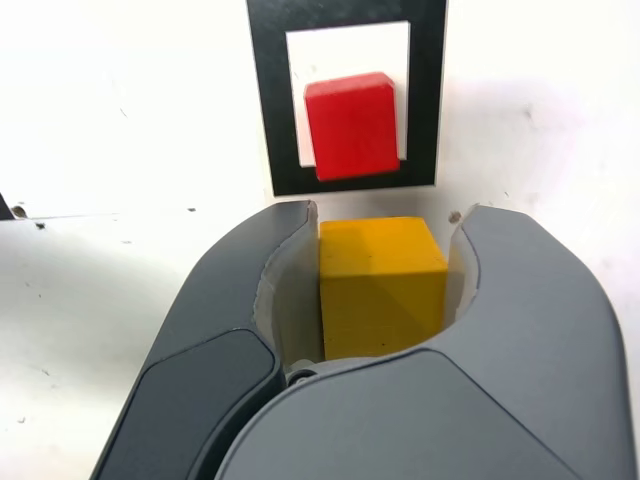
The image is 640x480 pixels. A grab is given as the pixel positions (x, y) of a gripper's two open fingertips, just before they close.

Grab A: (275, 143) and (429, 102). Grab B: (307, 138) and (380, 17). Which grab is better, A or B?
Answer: A

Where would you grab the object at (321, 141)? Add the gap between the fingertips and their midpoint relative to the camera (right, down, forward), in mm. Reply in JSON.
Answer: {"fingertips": [[291, 129], [409, 110]], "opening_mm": 62, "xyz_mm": [17, -63, 205]}

